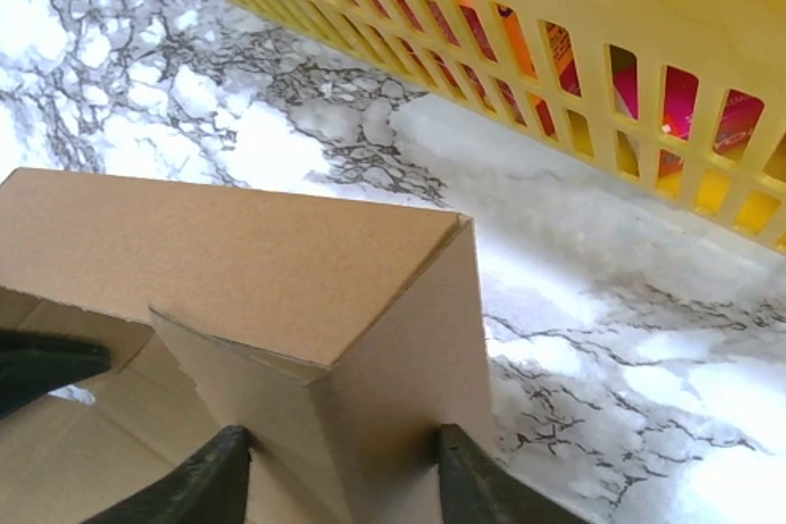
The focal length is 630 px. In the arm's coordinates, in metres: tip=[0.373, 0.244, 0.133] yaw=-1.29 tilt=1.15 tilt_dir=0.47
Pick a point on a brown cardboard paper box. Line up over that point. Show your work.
Brown cardboard paper box: at (316, 324)
Where the gripper would land: (342, 438)
Gap right in the image ≈ 0.013 m (measured in the arm's xy plane; from this camera angle, the point appears left of the landing spot)
Gap up in the image ≈ 0.017 m
Image right, in the arm's axes = (cos(yaw), sin(yaw)) = (cos(-1.29), sin(-1.29)) = (0.277, -0.961)
Image up, in the arm's axes = (-sin(yaw), cos(yaw)) = (0.961, 0.277)
Move = gap right · image right + gap up · image up = 0.013 · (0.277, -0.961) + 0.017 · (0.961, 0.277) = (0.020, -0.008) m
New position = tip + move = (0.373, 0.244) + (0.020, -0.008) = (0.393, 0.236) m
Length of the move = √(0.020² + (-0.008)²) = 0.022 m
Lined up before the move (within 0.02 m)? 0.022 ≥ 0.02, so no
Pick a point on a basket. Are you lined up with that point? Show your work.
Basket: at (715, 89)
Where the gripper would land: (342, 438)
Gap right in the image ≈ 0.090 m
Gap up in the image ≈ 0.074 m
Image right, in the arm's axes = (cos(yaw), sin(yaw)) = (cos(-1.29), sin(-1.29)) = (0.277, -0.961)
Image up, in the arm's axes = (-sin(yaw), cos(yaw)) = (0.961, 0.277)
Move = gap right · image right + gap up · image up = 0.090 · (0.277, -0.961) + 0.074 · (0.961, 0.277) = (0.096, -0.066) m
New position = tip + move = (0.373, 0.244) + (0.096, -0.066) = (0.469, 0.178) m
Length of the move = √(0.096² + (-0.066)²) = 0.116 m
Lined up (within 0.02 m)? 0.116 ≥ 0.02, so no
